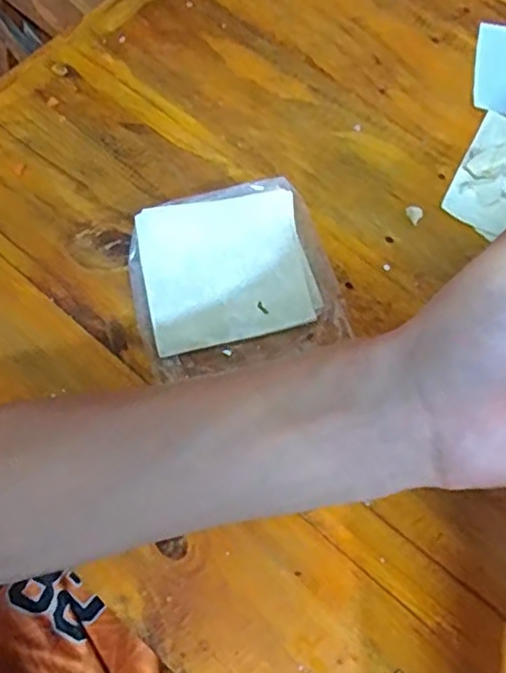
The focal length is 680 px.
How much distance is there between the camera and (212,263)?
337 millimetres

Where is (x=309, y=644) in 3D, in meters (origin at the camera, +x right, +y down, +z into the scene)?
(0.024, 0.133, 0.292)

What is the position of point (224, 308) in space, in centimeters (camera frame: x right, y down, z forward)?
(-1.4, -1.4, 33.2)

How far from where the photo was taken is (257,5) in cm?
43.5

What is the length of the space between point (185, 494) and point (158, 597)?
0.271ft

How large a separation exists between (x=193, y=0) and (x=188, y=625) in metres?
0.369

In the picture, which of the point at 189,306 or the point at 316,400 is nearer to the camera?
the point at 316,400

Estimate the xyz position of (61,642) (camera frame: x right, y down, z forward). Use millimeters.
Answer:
(-139, 224, 479)

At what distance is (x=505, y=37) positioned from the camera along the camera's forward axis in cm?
43.8

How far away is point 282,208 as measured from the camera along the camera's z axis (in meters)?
0.350

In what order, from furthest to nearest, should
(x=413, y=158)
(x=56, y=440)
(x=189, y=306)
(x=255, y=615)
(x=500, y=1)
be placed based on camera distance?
1. (x=500, y=1)
2. (x=413, y=158)
3. (x=189, y=306)
4. (x=255, y=615)
5. (x=56, y=440)

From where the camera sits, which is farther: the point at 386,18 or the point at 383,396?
the point at 386,18

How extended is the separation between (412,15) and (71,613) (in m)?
0.474

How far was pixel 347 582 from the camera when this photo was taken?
0.998ft

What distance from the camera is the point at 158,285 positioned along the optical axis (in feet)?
1.080

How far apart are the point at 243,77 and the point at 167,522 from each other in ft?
0.913

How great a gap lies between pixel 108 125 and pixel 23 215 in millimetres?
74

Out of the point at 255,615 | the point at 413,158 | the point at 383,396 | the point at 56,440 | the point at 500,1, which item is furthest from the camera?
the point at 500,1

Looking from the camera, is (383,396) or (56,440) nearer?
(383,396)

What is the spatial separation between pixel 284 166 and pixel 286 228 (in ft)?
0.194

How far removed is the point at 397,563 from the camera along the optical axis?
0.310m

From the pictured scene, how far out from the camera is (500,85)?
0.419 metres

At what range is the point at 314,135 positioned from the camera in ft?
1.306
